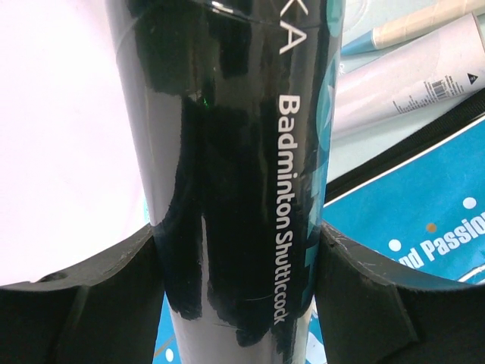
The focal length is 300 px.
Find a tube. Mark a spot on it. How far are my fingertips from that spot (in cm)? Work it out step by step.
Where the fingertips would meet: pixel (241, 219), depth ≈ 14.9 cm
Tube: pixel (438, 67), depth ≈ 25.8 cm
Ahead = object depth − fingertip depth = 25.8 − 14.9 = 10.9 cm
Right of the fingertips ≈ 17.2 cm
Down from the fingertips ≈ -12.0 cm
Total distance = √(ahead² + right² + down²) = √(10.9² + 17.2² + (-12.0)²) = 23.6 cm
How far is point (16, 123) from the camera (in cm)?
53.6
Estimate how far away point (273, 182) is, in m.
0.087
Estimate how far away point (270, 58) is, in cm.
7.4
